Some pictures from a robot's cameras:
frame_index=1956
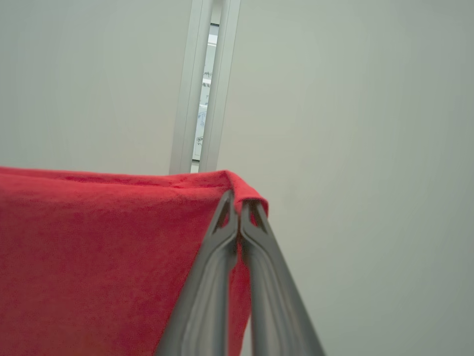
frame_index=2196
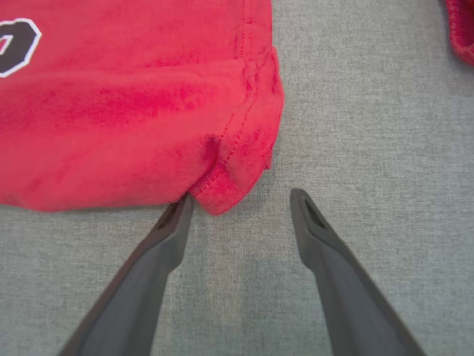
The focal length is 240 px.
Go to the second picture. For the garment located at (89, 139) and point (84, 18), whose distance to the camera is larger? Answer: point (84, 18)
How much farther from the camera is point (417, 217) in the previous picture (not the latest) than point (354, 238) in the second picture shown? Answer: 14.2 in
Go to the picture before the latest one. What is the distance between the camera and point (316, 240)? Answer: roughly 18.6 in
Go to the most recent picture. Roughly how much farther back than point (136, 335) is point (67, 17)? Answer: roughly 3.2 in
